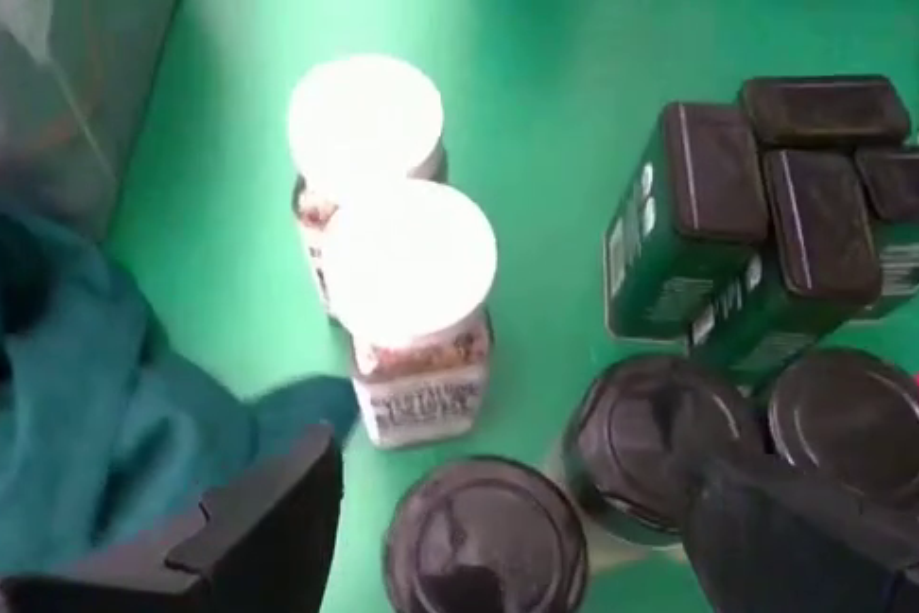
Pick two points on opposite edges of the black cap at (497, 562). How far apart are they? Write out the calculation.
Actual size ≈ 4.4 cm
Edges: (384, 562), (587, 562)
Apparent size = 587 - 384 = 203 px
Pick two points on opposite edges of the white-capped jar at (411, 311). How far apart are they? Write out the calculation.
Actual size ≈ 3.6 cm
Edges: (342, 324), (485, 298)
Apparent size = √((485 - 342)² + (324 - 298)²) = 145 px
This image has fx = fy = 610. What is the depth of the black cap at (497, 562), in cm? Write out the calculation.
Depth = focal length × actual size / apparent size = 610 × 4.4 / 203 = 13.2 cm
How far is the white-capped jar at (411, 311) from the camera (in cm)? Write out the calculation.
Depth = focal length × actual size / apparent size = 610 × 3.6 / 145 = 15.1 cm
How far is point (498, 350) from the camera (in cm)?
26.5
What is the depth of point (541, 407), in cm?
25.4
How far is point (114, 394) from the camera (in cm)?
21.3
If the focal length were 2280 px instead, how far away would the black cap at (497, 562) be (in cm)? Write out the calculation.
Depth = focal length × actual size / apparent size = 2280 × 4.4 / 203 = 49.4 cm
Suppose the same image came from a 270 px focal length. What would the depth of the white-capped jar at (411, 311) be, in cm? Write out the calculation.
Depth = focal length × actual size / apparent size = 270 × 3.6 / 145 = 6.7 cm
